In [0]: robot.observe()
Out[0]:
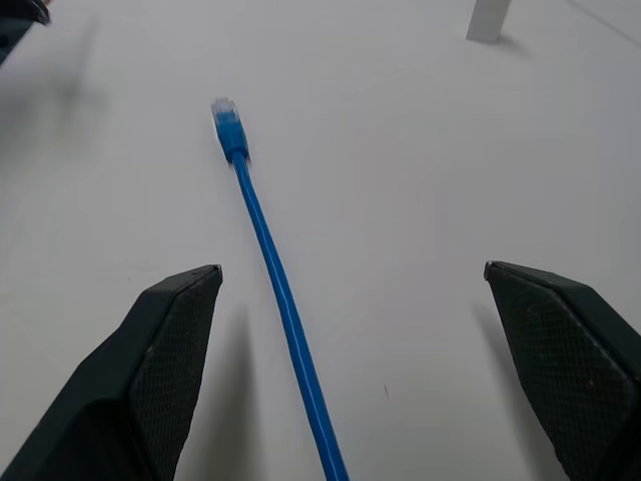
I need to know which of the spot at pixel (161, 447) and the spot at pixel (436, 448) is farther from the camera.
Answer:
The spot at pixel (436, 448)
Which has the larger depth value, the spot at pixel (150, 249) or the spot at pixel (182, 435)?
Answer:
The spot at pixel (150, 249)
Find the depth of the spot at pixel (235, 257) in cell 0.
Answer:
~0.14 metres
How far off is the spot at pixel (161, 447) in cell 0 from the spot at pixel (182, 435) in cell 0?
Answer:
~0.01 metres
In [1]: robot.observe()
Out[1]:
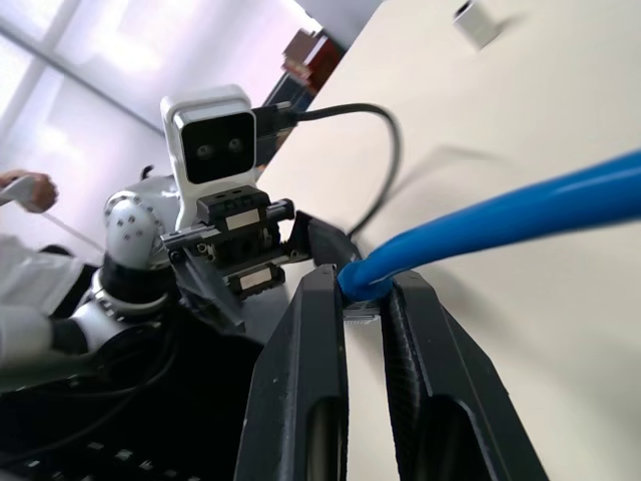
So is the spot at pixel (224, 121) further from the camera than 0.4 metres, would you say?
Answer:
No
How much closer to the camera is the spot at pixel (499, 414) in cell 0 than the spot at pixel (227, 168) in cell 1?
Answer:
0.11 metres
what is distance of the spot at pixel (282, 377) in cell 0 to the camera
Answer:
~0.11 metres
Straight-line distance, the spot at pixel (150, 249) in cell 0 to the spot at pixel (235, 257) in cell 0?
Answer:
~0.03 metres
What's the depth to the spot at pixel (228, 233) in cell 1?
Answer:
~0.21 metres
